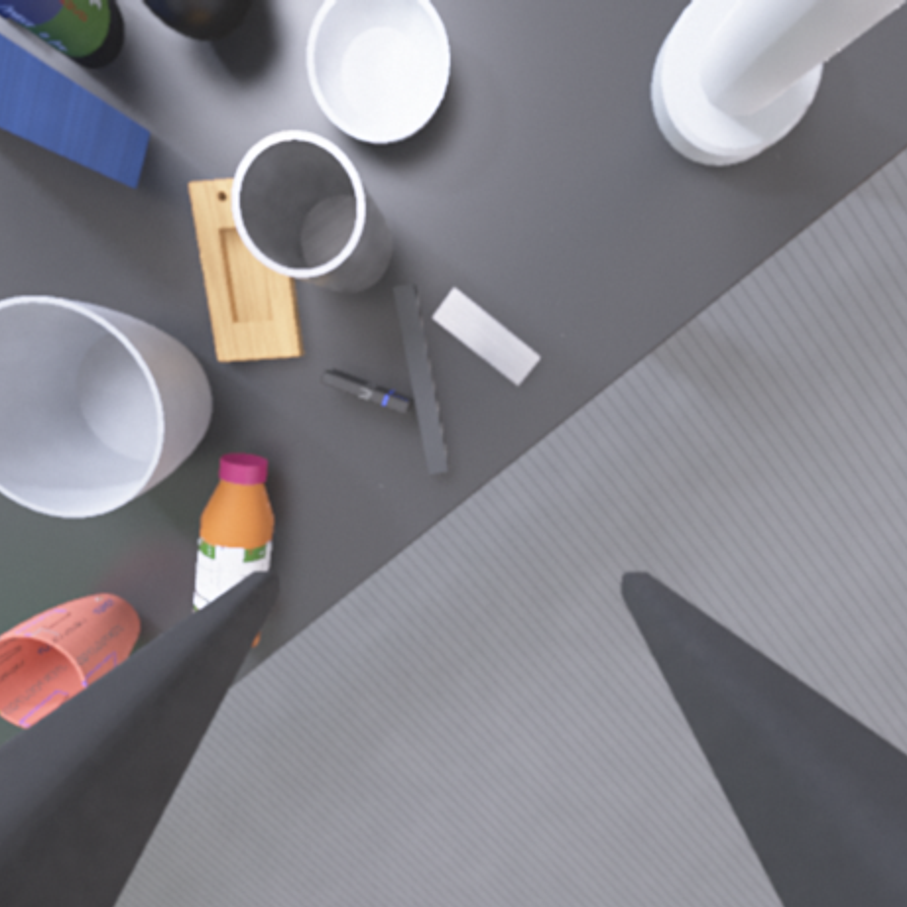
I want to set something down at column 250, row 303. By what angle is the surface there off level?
Approx. 0 degrees
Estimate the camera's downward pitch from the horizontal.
Approx. 78 degrees
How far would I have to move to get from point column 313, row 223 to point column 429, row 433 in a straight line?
Approx. 15.4 cm
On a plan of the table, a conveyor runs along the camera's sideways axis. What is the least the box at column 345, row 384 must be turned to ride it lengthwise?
Approx. 20 degrees
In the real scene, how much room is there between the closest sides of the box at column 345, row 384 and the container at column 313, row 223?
Approx. 5.1 cm
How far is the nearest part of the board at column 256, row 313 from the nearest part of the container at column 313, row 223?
Approx. 0.7 cm
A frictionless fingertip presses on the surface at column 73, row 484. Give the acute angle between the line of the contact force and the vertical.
Approx. 83 degrees
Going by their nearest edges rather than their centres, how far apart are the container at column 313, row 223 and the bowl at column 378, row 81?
Approx. 2.6 cm
